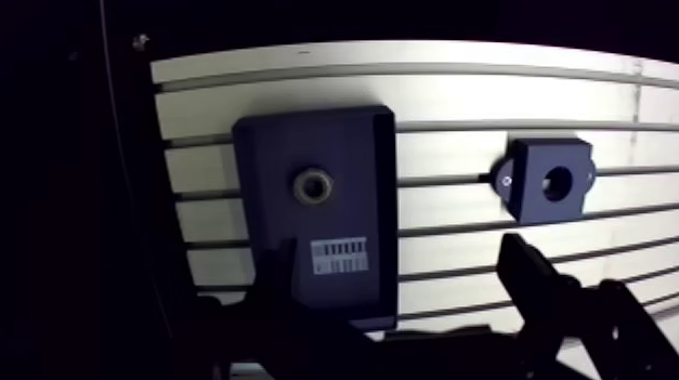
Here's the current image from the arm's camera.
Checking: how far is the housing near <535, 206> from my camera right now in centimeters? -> 35.3 cm
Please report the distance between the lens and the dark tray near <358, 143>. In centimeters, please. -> 34.4 cm
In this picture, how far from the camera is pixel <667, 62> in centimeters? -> 33.3 cm
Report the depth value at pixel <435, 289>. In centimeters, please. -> 40.9 cm
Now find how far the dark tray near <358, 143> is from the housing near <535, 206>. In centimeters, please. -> 17.3 cm
